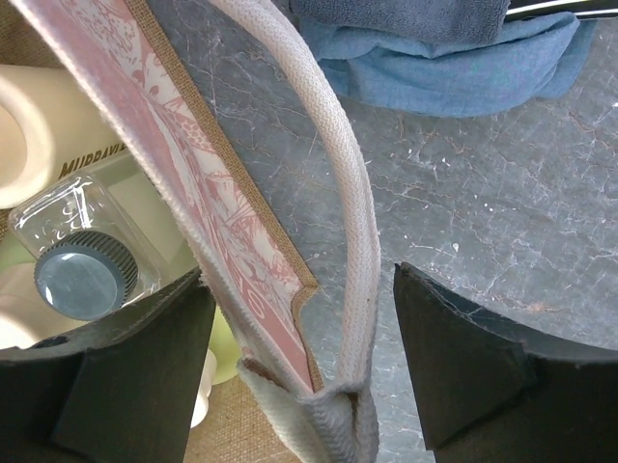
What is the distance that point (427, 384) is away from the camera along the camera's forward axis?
111mm

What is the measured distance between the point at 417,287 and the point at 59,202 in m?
0.141

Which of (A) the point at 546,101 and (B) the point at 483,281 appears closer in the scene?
(A) the point at 546,101

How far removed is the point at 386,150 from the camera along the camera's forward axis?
31.7 cm

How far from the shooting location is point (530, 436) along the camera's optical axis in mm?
64

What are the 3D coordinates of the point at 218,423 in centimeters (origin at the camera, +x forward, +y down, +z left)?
(21.8, 11.2, 5.3)

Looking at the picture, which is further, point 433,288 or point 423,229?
point 423,229

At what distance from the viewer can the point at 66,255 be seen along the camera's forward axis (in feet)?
0.462

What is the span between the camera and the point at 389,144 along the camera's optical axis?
315mm

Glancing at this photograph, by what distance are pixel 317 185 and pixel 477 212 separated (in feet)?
0.492

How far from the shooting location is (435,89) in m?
0.270

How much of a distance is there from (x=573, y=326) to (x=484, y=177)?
0.208 metres

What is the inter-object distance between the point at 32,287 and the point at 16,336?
0.89 inches

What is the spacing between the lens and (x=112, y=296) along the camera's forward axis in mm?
147

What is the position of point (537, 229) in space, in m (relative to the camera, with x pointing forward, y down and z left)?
(0.354, -0.003, -0.216)

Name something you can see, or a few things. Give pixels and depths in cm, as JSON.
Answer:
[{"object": "blue folded cloth", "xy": [455, 68], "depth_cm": 26.0}]

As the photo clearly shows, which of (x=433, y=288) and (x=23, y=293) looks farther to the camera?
(x=23, y=293)

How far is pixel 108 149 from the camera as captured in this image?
0.238m
